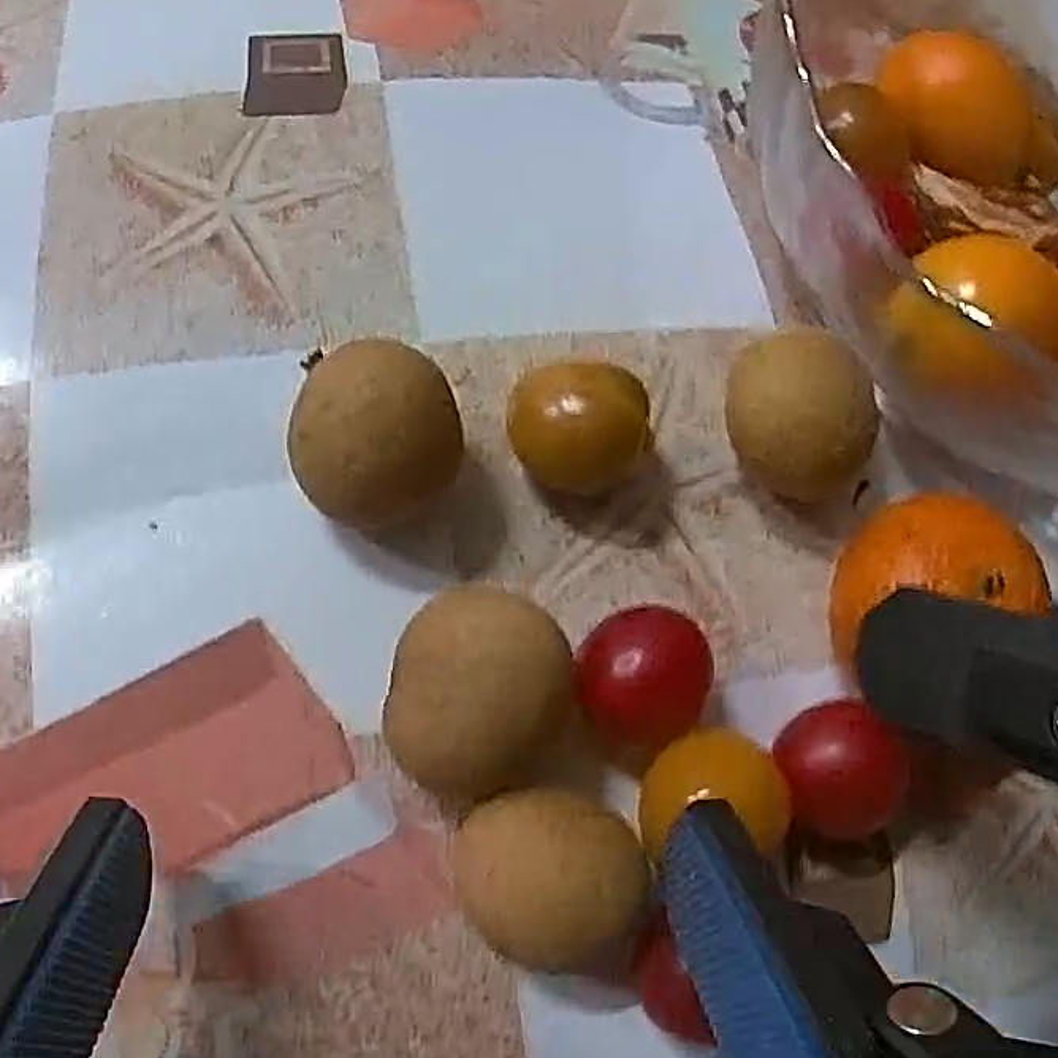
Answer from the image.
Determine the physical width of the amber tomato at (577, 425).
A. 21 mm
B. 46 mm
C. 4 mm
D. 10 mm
A.
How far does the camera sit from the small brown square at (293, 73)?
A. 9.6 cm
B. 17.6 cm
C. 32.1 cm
B.
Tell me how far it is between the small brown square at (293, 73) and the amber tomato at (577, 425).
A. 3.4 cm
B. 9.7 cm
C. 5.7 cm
B.
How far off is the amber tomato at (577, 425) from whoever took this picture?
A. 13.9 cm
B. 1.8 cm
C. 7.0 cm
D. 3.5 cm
A.
